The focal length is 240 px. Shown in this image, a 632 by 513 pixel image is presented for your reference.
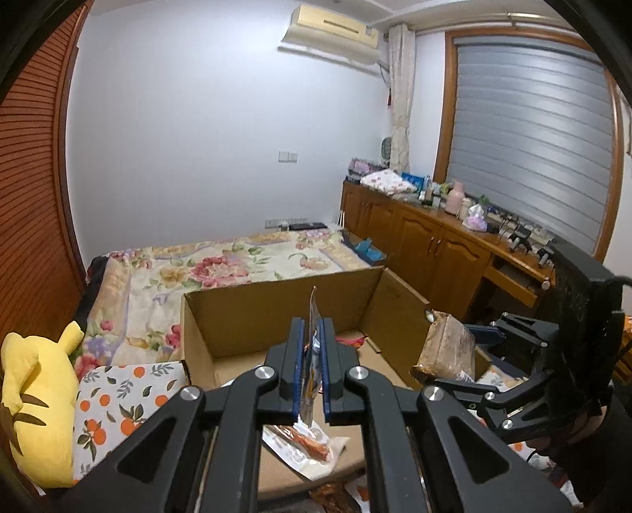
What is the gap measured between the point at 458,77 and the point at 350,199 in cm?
155.9

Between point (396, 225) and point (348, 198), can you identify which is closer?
point (396, 225)

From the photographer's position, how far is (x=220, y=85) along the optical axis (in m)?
1.37

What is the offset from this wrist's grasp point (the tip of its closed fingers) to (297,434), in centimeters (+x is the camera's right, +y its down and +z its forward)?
(-1.9, 16.4, 9.8)

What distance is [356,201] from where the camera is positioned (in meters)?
2.13

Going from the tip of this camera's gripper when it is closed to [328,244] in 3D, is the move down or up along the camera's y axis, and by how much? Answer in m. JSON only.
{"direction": "up", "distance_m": 0.141}

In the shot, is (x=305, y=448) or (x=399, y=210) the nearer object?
(x=305, y=448)

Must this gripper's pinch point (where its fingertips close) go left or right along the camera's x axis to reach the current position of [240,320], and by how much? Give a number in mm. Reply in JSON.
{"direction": "left", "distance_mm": 100}

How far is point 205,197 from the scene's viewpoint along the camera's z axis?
5.838 feet

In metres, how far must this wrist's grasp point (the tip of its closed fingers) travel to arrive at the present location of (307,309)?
0.23

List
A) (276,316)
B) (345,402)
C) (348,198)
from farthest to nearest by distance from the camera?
(348,198) → (276,316) → (345,402)

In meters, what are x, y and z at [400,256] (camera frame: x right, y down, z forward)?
(0.648, -0.042, 1.746)

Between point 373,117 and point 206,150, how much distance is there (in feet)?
5.23

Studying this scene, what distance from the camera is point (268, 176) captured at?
1942 millimetres

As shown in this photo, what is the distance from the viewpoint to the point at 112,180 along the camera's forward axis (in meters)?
1.31

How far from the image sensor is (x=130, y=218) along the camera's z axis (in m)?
1.53

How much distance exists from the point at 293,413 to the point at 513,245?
146.2cm

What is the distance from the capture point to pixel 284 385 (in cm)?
7.1

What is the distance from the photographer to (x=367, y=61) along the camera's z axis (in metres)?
1.60

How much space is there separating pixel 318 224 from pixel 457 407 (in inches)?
92.85

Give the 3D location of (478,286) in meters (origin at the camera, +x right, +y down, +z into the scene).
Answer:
(0.941, 0.138, 1.162)

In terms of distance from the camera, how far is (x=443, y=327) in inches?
7.11

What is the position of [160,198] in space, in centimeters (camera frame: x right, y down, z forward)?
(-121.8, -50.4, 159.5)

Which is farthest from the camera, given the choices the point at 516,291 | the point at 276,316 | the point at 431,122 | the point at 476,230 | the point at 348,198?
the point at 348,198

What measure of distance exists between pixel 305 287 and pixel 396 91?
2.15m

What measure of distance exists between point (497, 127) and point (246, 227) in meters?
2.24

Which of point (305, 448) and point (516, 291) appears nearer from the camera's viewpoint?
point (305, 448)
